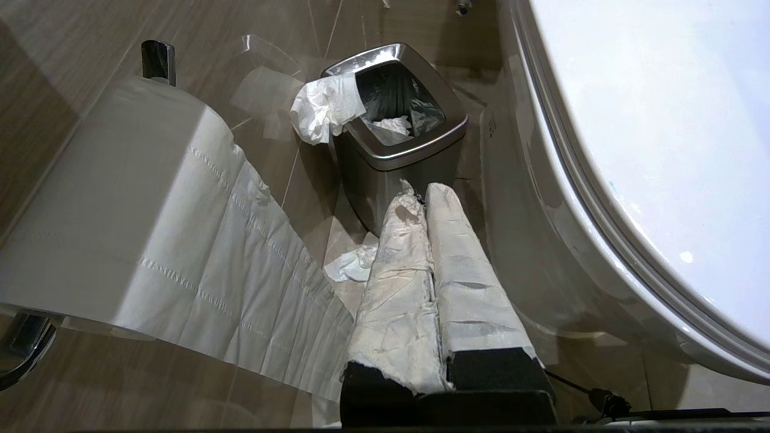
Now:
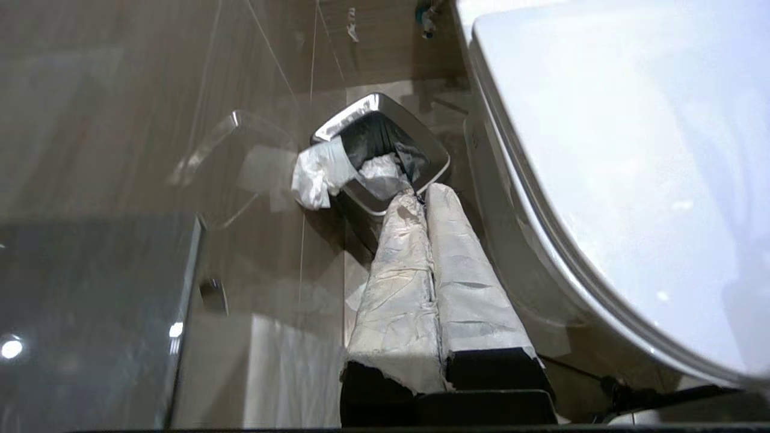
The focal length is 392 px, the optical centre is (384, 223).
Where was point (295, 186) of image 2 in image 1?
[294, 109]
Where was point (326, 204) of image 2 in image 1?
[325, 141]
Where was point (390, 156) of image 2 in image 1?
[401, 119]
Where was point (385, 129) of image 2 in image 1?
[402, 86]
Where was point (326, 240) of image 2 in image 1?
[317, 193]
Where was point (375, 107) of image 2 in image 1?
[396, 56]
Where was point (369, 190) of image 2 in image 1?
[375, 135]
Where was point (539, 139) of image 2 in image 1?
[581, 81]
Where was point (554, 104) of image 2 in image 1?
[601, 51]
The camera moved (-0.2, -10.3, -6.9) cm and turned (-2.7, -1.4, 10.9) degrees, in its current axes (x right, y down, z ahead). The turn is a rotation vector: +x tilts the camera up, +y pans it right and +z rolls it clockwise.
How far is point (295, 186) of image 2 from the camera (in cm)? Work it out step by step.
Same point in image 1: (294, 109)
Lens distortion: small
Without the rotation = (294, 109) rotated by (2.7, 1.4, -10.9) degrees = (281, 108)
Parallax in y = 108 - 186 = -78 px
Pixels from centre = 108 - 223 = -115 px
Depth = (focal length · move down - pixels from centre · move ahead) / parallax = (392 · (-10.3) - (-115) · (-6.9)) / (-78) = (-4037.6 - 793.5) / (-78) = -4831.1 / (-78) = 61.9 cm
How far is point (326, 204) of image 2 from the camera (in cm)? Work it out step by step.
Same point in image 1: (325, 141)
Lens distortion: small
Without the rotation = (325, 141) rotated by (2.7, 1.4, -10.9) degrees = (318, 134)
Parallax in y = 134 - 204 = -70 px
Pixels from centre = 134 - 223 = -89 px
Depth = (focal length · move down - pixels from centre · move ahead) / parallax = (392 · (-10.3) - (-89) · (-6.9)) / (-70) = (-4037.6 - 614.1) / (-70) = -4651.7 / (-70) = 66.5 cm
